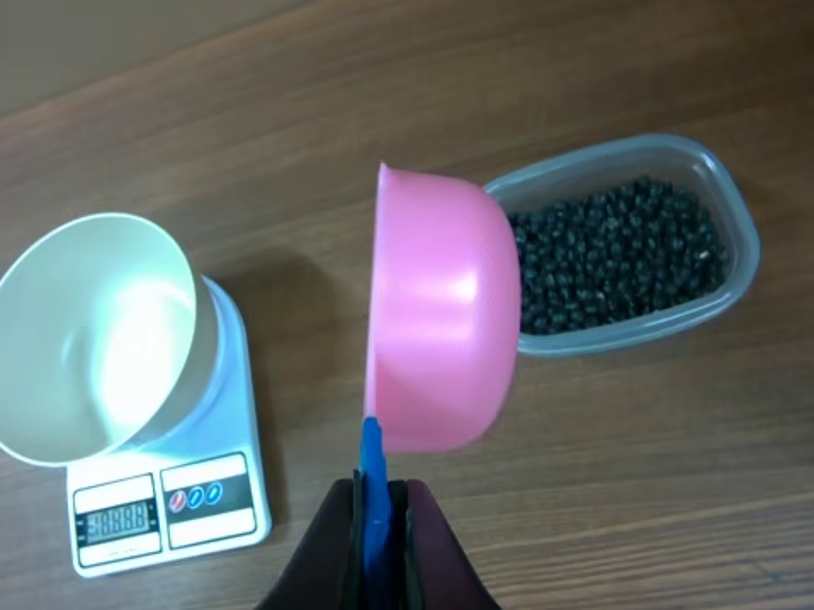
Operator: To get the tool pointing straight at the bowl at <665, 155>, which way do I go and by how much?
(A) left: 17.1 centimetres, then up: 1.5 centimetres
(B) right: 17.1 centimetres, then up: 1.5 centimetres
Robot: B
Operator: What's the z-distance of the bowl at <665, 155> from the camera?
(A) 33.5 centimetres
(B) 69.9 centimetres
Robot: A
Operator: Current distance from fingertips to the white scale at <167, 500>?
(A) 21.2 centimetres
(B) 34.7 centimetres
(C) 13.0 centimetres
(D) 56.7 centimetres
Robot: B
